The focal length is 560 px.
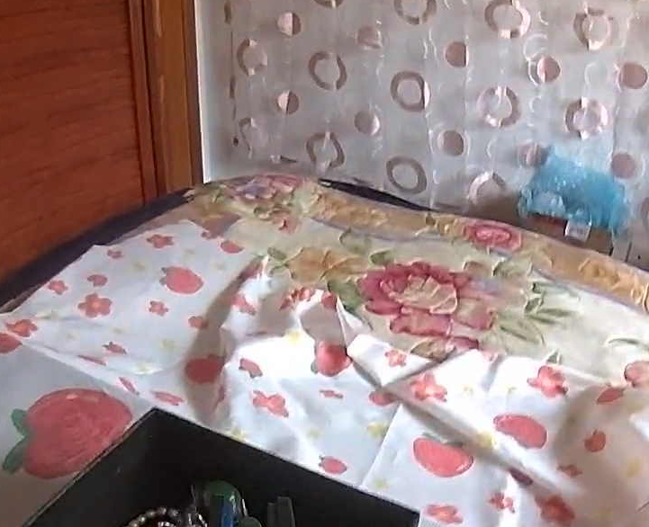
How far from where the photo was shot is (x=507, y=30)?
1701 mm

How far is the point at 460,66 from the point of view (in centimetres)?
181.8

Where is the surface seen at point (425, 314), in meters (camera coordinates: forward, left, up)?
(0.972, -0.179, -0.086)

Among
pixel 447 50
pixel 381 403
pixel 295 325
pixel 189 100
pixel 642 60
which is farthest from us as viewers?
pixel 189 100

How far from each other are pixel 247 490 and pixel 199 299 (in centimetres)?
74.5

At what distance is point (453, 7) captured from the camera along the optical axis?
174.0 cm

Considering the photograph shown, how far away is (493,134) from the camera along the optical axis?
1869 millimetres

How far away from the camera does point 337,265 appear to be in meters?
1.120

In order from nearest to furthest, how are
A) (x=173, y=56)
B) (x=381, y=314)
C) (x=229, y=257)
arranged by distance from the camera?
1. (x=381, y=314)
2. (x=229, y=257)
3. (x=173, y=56)

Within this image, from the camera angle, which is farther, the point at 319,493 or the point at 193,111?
the point at 193,111

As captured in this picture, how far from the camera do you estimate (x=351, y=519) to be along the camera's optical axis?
19.6 centimetres

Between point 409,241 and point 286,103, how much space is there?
1.121 meters

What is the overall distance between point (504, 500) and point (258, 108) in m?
1.909

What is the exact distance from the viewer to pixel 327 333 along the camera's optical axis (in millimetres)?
851

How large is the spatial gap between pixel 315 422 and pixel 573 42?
5.251 feet

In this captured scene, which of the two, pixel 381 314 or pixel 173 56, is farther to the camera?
pixel 173 56

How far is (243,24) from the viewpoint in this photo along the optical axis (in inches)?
81.11

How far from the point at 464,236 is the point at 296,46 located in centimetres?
116.2

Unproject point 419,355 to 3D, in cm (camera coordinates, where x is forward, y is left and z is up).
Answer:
(84.7, -14.8, -13.9)

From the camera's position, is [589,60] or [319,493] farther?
[589,60]

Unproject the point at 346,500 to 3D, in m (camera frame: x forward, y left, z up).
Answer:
(0.196, -0.010, -0.088)

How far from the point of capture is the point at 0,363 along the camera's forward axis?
0.349 meters

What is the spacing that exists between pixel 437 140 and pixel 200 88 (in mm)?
1006
